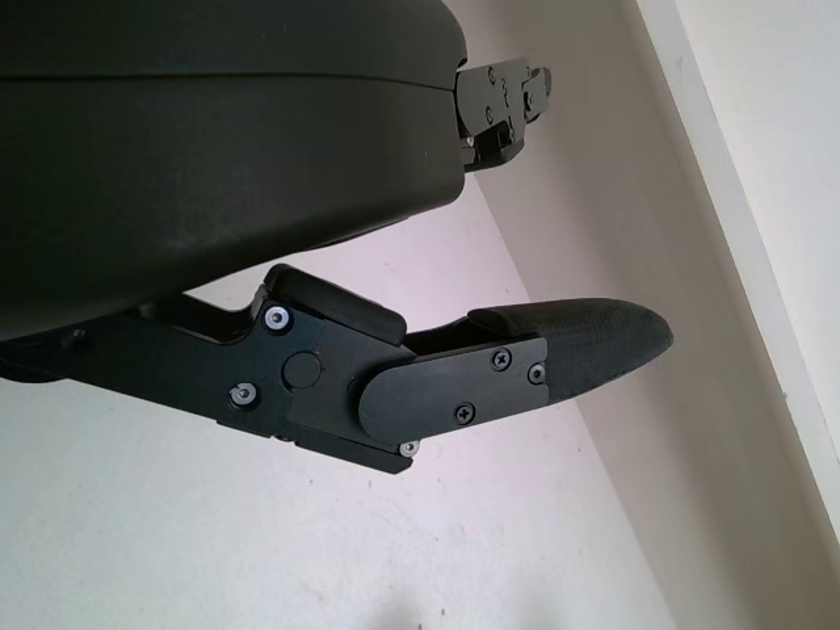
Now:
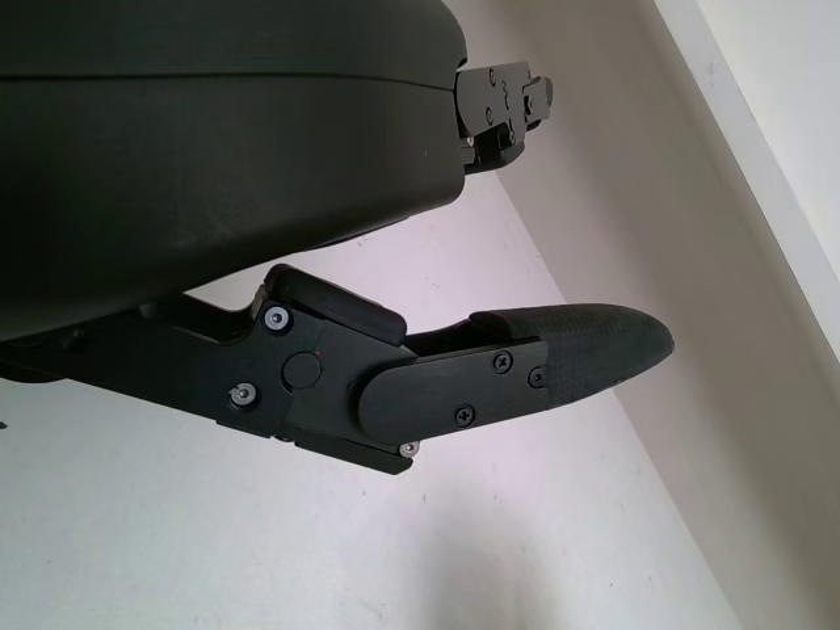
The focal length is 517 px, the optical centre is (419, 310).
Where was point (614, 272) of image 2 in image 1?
[573, 257]
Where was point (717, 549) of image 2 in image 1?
[646, 519]
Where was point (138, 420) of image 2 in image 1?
[93, 423]
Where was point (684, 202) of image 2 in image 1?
[644, 194]
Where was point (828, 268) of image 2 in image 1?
[769, 267]
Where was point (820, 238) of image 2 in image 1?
[765, 238]
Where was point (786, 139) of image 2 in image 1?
[743, 140]
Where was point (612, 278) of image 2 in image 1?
[570, 264]
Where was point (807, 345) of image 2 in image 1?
[744, 338]
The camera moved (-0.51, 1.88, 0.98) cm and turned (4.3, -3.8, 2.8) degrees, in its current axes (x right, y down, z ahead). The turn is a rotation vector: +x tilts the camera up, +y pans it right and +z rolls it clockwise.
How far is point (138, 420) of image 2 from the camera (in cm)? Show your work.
In image 1: (93, 423)
Lens distortion: small
With the camera's turn undone = (93, 423) rotated by (-4.3, 3.8, -2.8) degrees = (140, 474)
Parallax in y = 474 - 420 = 54 px
Pixels from centre = 474 - 310 = 164 px
Depth = (focal length * move down - pixels from centre * move ahead) / parallax = (517 * 1.88 - 164 * 0.98) / 54 = (971.96 - 160.72) / 54 = 811.24 / 54 = 15.0 cm
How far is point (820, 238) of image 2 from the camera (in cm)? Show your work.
In image 1: (765, 238)
Lens distortion: small
With the camera's turn undone = (765, 238) rotated by (-4.3, 3.8, -2.8) degrees = (810, 256)
Parallax in y = 256 - 238 = 18 px
Pixels from centre = 256 - 310 = -54 px
Depth = (focal length * move down - pixels from centre * move ahead) / parallax = (517 * 1.88 - (-54) * 0.98) / 18 = (971.96 - (-52.92)) / 18 = 1024.88 / 18 = 56.9 cm
